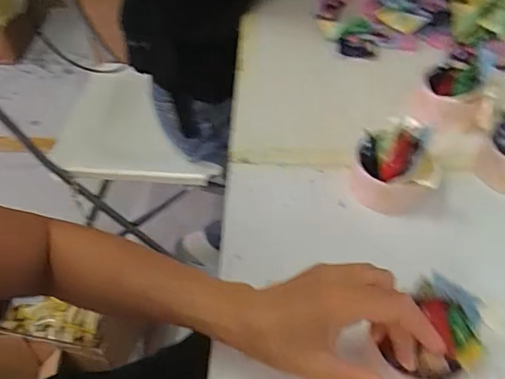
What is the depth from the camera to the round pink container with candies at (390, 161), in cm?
48.9
